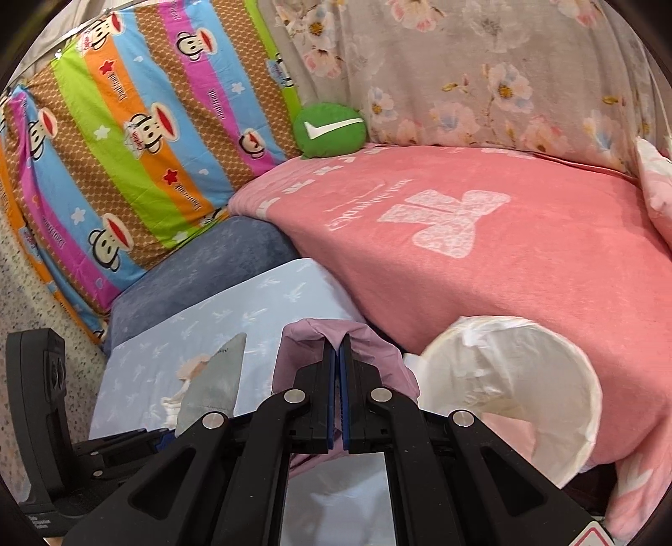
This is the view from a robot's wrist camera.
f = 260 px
Query: Give the depth of the spot at pixel (319,290) relative to the camera.
Result: 19.2 in
Query: When you look at this photo, can you tell me which of the two, the spot at pixel (552,339) or the spot at pixel (415,121), is positioned farther away from the camera that took it?
Result: the spot at pixel (415,121)
Query: Measure the straight-line distance from the spot at pixel (552,339) to the spot at pixel (415,121).
Result: 38.9 in
